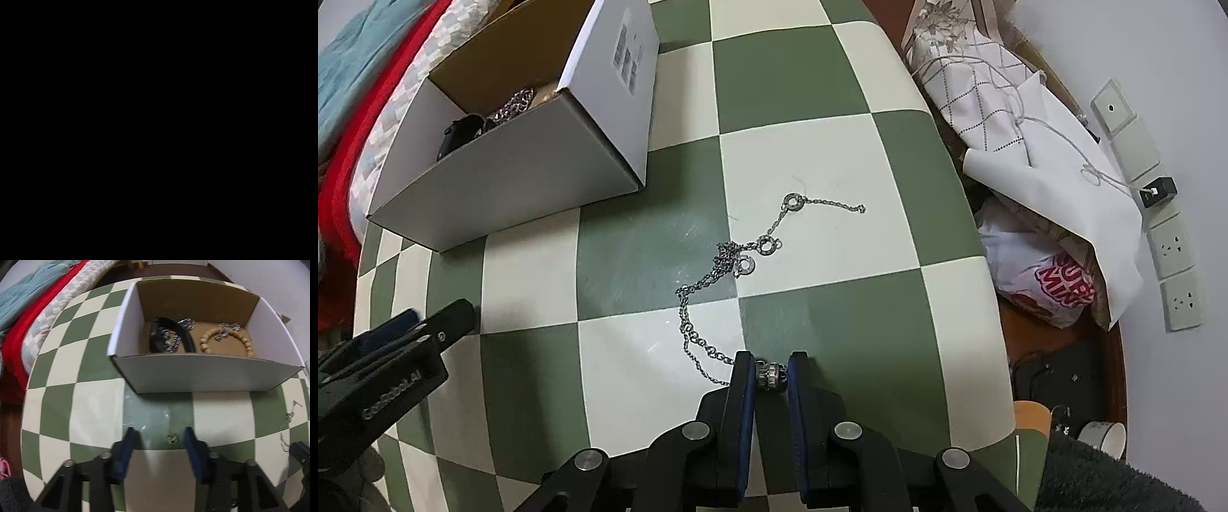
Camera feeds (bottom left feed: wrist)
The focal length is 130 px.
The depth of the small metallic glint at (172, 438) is 12.2 cm.
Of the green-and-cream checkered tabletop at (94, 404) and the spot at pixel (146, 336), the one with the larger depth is the spot at pixel (146, 336).
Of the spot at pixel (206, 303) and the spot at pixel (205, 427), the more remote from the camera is the spot at pixel (206, 303).
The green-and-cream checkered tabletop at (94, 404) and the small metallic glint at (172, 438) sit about 9.7 cm from each other.
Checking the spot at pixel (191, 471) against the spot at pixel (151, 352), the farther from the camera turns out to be the spot at pixel (151, 352).
